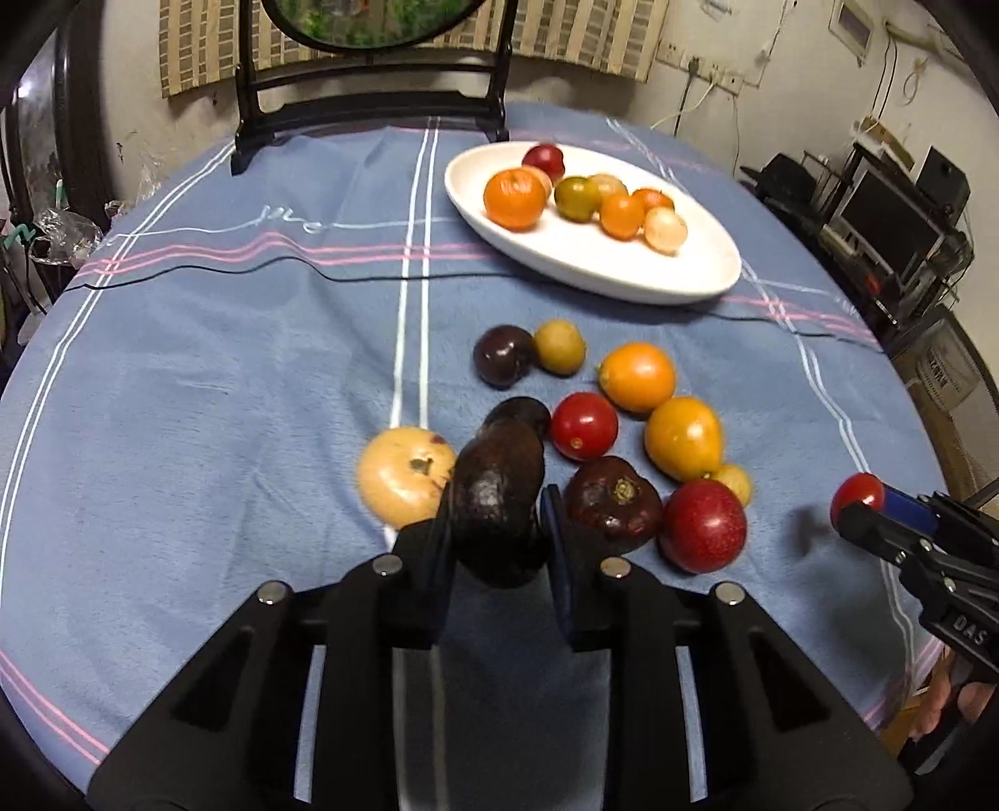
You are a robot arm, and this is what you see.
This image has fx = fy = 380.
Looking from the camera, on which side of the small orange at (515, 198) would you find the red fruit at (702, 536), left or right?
right
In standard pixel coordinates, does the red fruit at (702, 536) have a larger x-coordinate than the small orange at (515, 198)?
yes
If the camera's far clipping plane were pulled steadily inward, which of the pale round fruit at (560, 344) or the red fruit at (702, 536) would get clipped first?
the pale round fruit
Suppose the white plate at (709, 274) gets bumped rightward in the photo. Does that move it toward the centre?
no
